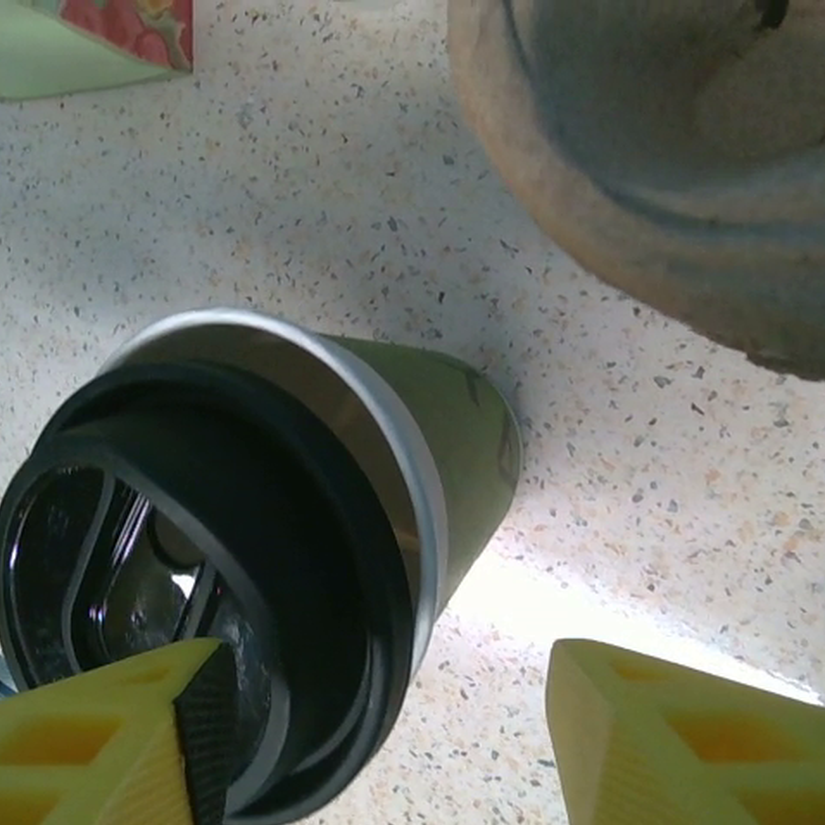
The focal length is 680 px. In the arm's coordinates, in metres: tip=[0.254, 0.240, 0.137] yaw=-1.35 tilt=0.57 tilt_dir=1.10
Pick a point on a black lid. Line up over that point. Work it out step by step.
Black lid: pixel (188, 475)
Spot straight below the gripper: (438, 622)
Gap right in the image ≈ -0.031 m
Gap up in the image ≈ 0.025 m
Image right, in the arm's axes = (cos(yaw), sin(yaw)) = (cos(-1.35), sin(-1.35)) = (0.219, -0.976)
Image up, in the arm's axes = (-sin(yaw), cos(yaw)) = (0.976, 0.219)
Move = gap right * image right + gap up * image up = -0.031 * (0.219, -0.976) + 0.025 * (0.976, 0.219) = (0.018, 0.036) m
Target = tip + move = (0.254, 0.240) + (0.018, 0.036) = (0.272, 0.276) m
Distance to move = sqrt(0.018^2 + 0.036^2) = 0.040 m
Lined up already (within 0.02 m)? 0.040 >= 0.02, so no
